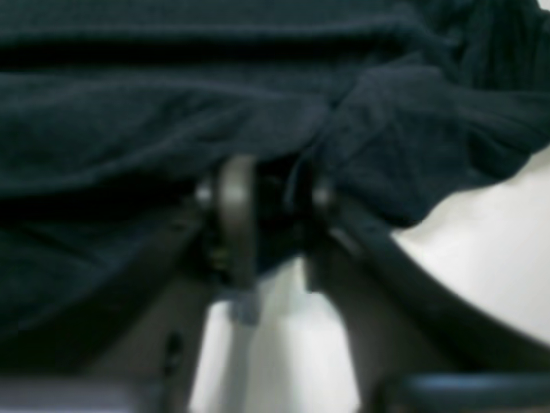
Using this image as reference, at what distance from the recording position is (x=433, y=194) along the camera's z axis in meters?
0.130

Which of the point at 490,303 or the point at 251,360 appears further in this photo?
the point at 490,303

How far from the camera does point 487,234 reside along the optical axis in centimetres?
13.9

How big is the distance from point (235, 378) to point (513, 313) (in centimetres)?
11.7

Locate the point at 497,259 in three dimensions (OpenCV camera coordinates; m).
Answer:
(0.097, 0.023, 0.136)

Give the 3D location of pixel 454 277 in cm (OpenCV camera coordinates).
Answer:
(7.4, 3.0, 13.0)

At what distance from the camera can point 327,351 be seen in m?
0.111

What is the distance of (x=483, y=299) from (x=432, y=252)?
30 millimetres

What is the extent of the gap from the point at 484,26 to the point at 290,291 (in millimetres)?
170

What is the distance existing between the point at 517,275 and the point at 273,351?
11.2cm

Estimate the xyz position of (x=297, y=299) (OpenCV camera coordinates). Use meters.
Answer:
(0.008, 0.034, 0.113)

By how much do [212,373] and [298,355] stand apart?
1.15 inches

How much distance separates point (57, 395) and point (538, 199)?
192 mm

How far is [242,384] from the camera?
0.103 m

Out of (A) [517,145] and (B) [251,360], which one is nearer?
(B) [251,360]

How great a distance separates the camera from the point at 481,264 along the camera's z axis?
5.28 inches

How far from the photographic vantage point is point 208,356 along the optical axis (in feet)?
0.339

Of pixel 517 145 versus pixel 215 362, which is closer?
pixel 215 362

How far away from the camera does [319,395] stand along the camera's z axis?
10.6 cm

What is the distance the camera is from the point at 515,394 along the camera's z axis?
4.0cm

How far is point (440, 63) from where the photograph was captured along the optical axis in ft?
0.509
